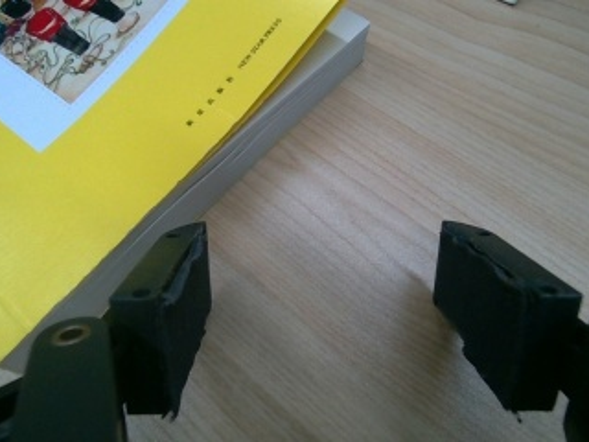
<question>What depth would a depth sensor at the camera report for pixel column 258, row 256, in centimeters? No need to be exact. Spell it out.</question>
<answer>eleven centimetres</answer>
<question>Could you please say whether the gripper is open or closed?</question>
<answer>The gripper is open, with a clear gap between its two black fingers.</answer>
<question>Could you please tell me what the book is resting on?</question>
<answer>A wooden-looking surface</answer>
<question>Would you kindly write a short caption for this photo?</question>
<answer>A robot gripper hovers over a wood-grain surface beside a yellow-covered book.</answer>
